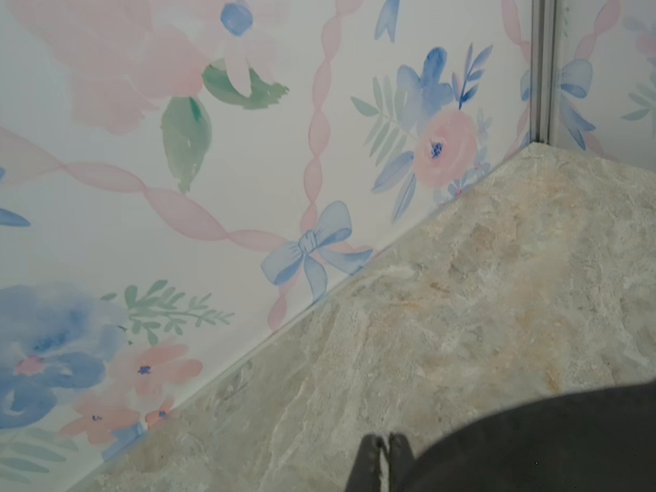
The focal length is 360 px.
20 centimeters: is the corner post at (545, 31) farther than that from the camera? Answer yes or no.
Yes

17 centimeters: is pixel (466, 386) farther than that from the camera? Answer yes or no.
Yes

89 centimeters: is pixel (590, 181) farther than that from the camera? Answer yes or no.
No

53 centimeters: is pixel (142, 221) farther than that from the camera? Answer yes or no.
No

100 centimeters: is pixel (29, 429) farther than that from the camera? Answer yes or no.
No

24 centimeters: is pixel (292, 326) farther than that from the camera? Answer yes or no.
Yes

